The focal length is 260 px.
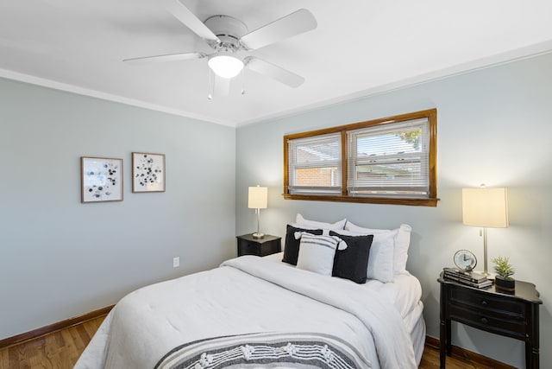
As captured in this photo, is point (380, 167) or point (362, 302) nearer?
point (362, 302)

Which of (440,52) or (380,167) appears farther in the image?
(380,167)

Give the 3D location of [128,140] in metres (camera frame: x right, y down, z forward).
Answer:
(-1.76, -0.53, 3.16)

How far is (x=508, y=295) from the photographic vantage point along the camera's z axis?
1.74 metres

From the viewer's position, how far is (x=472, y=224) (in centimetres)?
196

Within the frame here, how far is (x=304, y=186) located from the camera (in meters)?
3.46

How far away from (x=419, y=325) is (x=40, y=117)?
3.99 metres

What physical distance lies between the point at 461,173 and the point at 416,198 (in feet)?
1.38

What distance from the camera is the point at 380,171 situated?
278 centimetres

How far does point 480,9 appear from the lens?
5.13 feet

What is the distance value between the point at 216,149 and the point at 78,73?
1.93 metres

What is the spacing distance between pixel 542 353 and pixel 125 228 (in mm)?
4004

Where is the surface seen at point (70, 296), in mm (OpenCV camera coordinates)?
(-2152, 1173, 2758)

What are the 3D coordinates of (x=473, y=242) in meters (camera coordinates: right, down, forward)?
(1.65, 0.48, 2.21)

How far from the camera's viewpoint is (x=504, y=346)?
207 cm

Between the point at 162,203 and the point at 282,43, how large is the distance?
251 centimetres

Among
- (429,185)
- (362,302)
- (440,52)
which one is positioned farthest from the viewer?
(429,185)

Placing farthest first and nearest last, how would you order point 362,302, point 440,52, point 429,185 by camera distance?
point 429,185
point 440,52
point 362,302

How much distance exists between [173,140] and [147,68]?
4.34ft

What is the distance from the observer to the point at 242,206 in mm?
4215

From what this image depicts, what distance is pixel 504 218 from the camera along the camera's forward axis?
1863mm

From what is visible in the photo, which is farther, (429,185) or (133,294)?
(429,185)

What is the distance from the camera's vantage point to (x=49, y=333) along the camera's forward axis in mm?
2615
